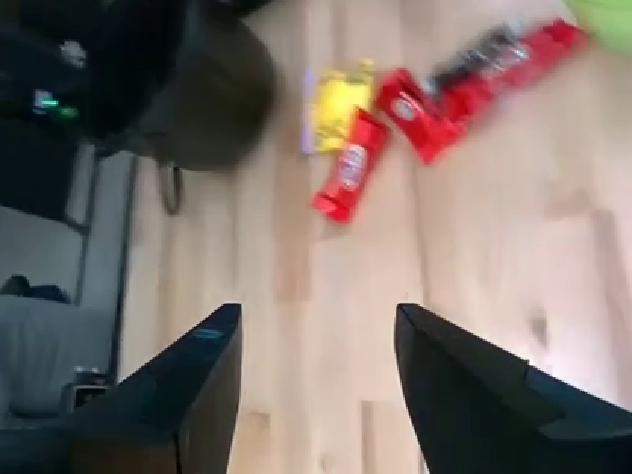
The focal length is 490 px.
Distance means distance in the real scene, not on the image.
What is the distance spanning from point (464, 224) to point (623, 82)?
126 millimetres

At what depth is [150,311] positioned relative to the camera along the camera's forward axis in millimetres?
537

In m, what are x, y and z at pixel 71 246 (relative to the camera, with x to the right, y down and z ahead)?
(-1.201, 0.045, 2.340)

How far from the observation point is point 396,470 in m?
0.335

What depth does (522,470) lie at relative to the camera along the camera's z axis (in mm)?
65

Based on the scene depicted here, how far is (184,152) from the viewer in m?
0.440

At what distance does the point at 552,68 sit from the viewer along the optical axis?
1.115ft

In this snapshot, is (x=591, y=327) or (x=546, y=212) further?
(x=546, y=212)

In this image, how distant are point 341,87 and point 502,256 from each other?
197mm

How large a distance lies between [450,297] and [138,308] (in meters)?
0.364

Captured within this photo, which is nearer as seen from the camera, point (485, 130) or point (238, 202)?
point (485, 130)

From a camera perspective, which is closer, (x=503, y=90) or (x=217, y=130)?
(x=503, y=90)

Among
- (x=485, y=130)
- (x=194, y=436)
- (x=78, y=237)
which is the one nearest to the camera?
(x=194, y=436)

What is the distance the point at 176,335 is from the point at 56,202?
225.7cm

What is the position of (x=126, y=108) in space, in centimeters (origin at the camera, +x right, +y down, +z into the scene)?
(-20.0, -13.5, 50.7)

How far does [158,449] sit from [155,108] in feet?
1.204

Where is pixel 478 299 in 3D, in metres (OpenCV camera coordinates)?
(0.107, 0.041, 0.332)

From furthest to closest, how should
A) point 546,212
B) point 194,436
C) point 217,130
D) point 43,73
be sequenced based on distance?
1. point 43,73
2. point 217,130
3. point 546,212
4. point 194,436

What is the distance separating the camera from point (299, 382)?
1.308ft

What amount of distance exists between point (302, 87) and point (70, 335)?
0.438 meters

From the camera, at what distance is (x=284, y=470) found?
387 mm

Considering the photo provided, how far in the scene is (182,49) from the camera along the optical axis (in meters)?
0.366

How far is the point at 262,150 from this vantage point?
491 mm
